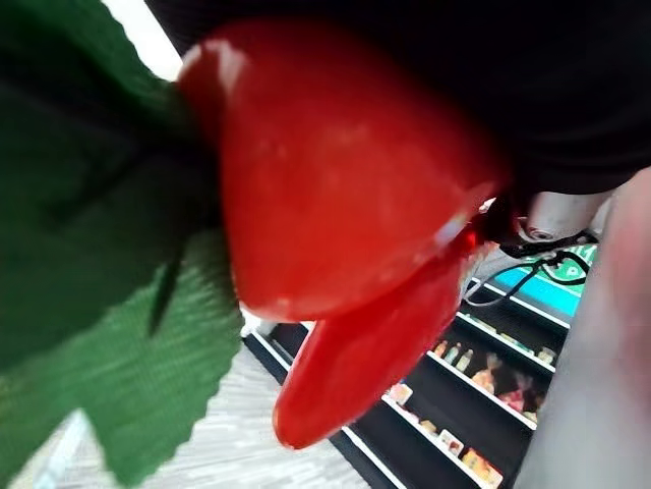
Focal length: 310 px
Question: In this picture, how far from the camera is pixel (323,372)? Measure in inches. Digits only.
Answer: 3.3

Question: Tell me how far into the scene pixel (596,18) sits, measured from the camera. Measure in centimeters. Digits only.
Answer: 3.7

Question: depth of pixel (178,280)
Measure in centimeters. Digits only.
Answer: 6.8

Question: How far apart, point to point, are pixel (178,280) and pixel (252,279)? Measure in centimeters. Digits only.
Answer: 1.7

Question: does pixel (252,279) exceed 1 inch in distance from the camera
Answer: yes

